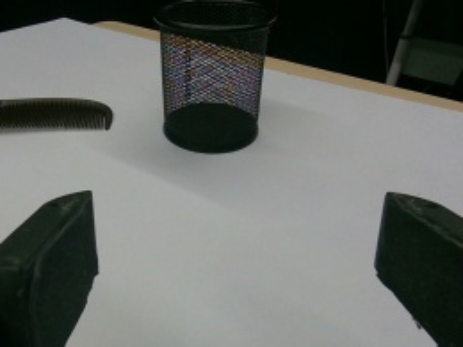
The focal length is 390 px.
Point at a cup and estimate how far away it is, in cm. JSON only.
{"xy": [214, 29], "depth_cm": 24.9}
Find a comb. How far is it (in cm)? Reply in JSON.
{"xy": [79, 114], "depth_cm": 35.3}
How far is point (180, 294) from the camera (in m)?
0.202
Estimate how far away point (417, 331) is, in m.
0.187
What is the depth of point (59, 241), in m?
0.074
